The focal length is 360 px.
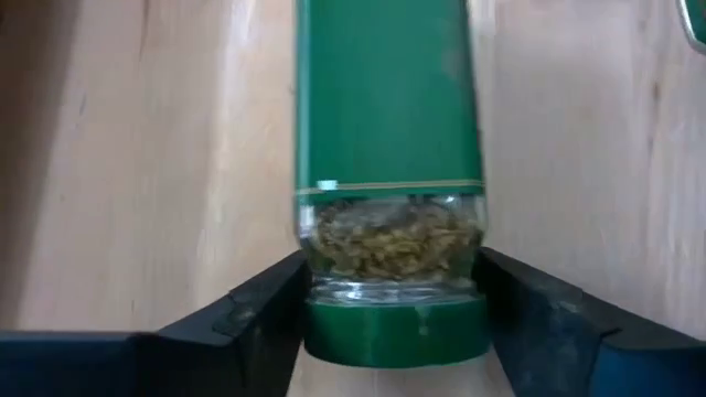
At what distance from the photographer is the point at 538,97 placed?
0.377 ft

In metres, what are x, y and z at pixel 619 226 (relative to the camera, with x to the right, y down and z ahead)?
(0.080, 0.008, 0.107)

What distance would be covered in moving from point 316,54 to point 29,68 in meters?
0.128

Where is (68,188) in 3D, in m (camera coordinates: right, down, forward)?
(-0.105, -0.005, 0.129)

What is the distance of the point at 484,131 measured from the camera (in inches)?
4.57

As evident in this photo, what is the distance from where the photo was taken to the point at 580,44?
116 millimetres

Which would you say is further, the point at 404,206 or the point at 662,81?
the point at 662,81

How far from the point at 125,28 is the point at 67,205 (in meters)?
0.071

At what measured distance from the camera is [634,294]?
0.104 meters

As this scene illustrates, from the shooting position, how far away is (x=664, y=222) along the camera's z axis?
106 millimetres

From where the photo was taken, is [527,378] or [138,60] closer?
[527,378]

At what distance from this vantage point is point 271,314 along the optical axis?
2.82 inches

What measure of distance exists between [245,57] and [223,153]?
3.6 centimetres

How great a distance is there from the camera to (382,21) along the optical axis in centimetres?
8.5

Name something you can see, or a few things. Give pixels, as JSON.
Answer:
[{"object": "glass shoulder", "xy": [320, 248]}]

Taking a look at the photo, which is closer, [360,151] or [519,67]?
[360,151]

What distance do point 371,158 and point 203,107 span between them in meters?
0.078

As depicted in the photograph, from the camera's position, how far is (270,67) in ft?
0.417
